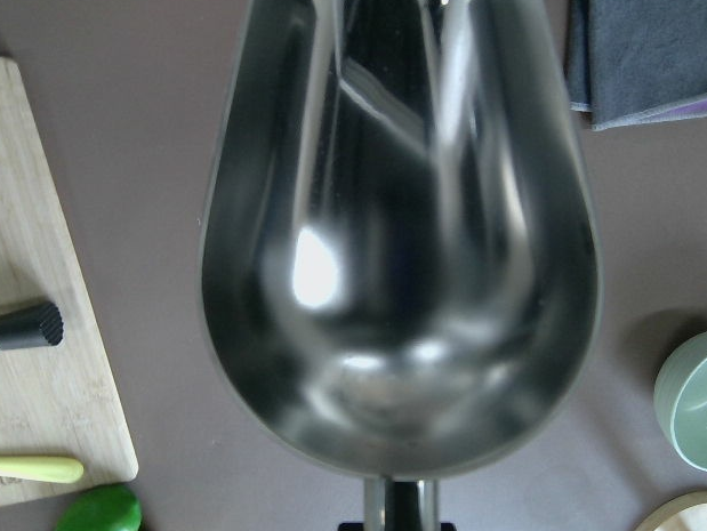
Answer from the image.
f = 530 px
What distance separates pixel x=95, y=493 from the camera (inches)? Pixel x=95, y=493 has a depth from the camera of 16.6 inches.
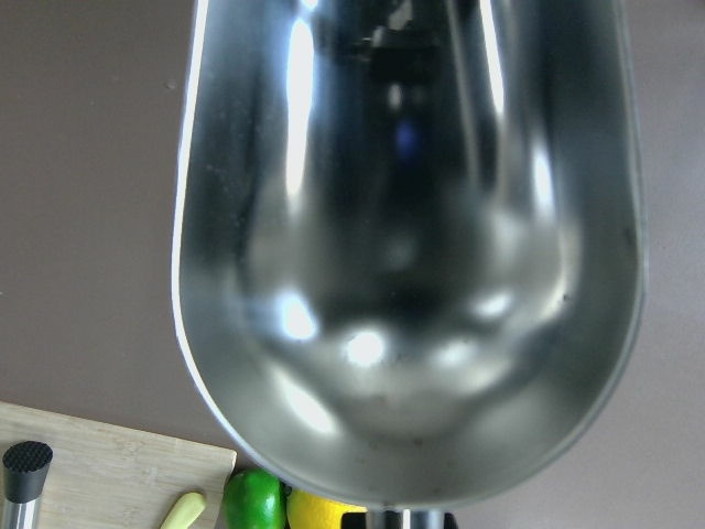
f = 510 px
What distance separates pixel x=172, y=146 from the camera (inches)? Pixel x=172, y=146 has a depth from the camera of 13.7 inches.
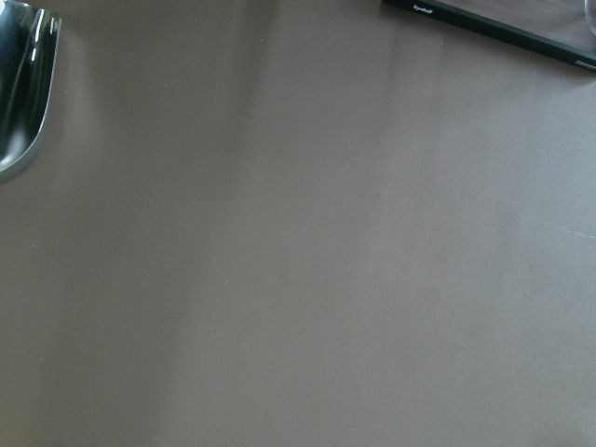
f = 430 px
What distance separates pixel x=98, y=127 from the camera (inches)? Pixel x=98, y=127 has a depth from the camera of 12.9 inches.
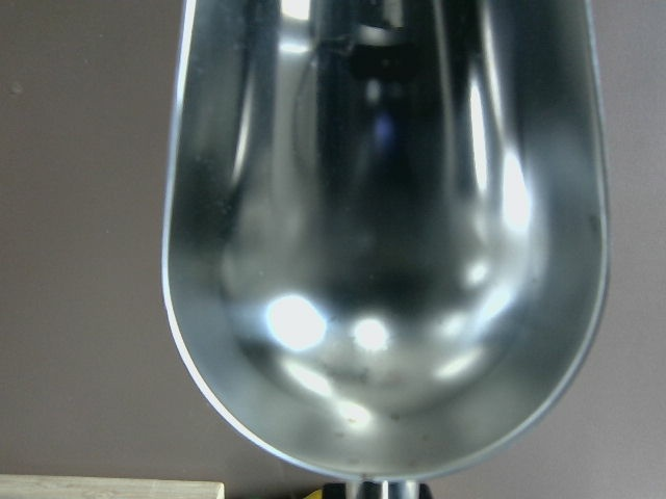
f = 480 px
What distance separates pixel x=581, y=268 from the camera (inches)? Pixel x=581, y=268 has a depth from the camera of 7.5 inches.
